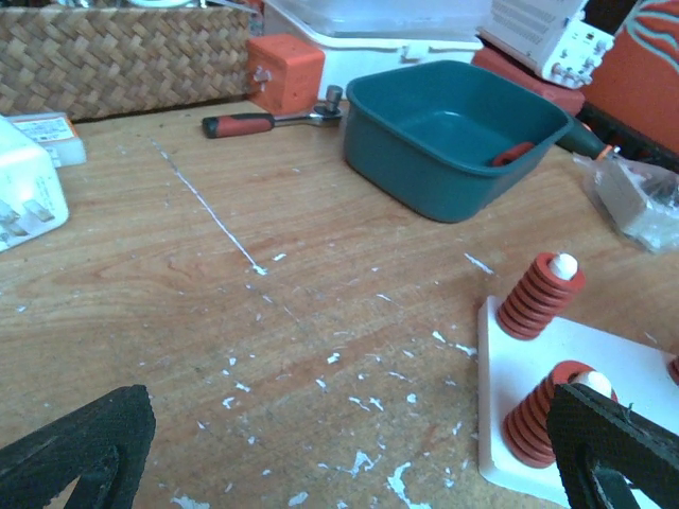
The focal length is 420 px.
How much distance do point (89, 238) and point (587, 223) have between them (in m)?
0.438

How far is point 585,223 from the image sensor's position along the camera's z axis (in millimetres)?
416

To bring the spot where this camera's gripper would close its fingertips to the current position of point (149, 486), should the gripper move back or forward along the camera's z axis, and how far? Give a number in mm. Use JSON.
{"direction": "forward", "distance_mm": 79}

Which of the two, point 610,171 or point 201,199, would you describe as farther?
point 610,171

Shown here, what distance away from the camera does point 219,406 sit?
20.5 centimetres

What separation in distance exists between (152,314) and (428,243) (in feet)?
0.680

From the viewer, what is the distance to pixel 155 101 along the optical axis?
1.181 feet

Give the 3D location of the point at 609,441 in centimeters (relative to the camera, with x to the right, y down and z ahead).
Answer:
(4.7, 3.2, 7.3)

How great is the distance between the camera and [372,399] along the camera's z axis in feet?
0.742

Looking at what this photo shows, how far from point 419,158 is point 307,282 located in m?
0.131

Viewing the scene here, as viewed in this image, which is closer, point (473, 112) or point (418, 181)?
point (418, 181)

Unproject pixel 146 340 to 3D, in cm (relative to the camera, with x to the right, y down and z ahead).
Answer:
(-10.7, 4.4, 22.0)

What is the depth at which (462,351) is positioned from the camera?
0.264 meters

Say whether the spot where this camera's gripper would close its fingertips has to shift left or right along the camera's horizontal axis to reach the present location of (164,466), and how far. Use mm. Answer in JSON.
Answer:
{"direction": "left", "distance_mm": 81}

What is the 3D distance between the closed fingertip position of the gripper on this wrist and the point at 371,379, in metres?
0.144

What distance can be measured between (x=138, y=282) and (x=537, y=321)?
0.787ft

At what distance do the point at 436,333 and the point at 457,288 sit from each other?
0.049 m

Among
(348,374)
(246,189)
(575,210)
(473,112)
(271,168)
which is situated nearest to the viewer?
(348,374)

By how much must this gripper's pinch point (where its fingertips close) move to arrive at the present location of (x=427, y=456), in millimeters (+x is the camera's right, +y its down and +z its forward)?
(40, 67, 115)

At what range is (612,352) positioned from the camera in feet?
0.890

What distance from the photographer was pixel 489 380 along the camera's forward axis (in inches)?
9.23

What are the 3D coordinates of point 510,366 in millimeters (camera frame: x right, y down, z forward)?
(97, 63, 244)

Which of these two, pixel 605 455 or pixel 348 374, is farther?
pixel 348 374

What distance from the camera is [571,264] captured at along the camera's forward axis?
22.9cm

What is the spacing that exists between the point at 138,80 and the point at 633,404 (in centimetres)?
42.9

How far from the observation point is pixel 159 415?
0.195 m

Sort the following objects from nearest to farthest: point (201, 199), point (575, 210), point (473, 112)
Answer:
point (201, 199), point (575, 210), point (473, 112)
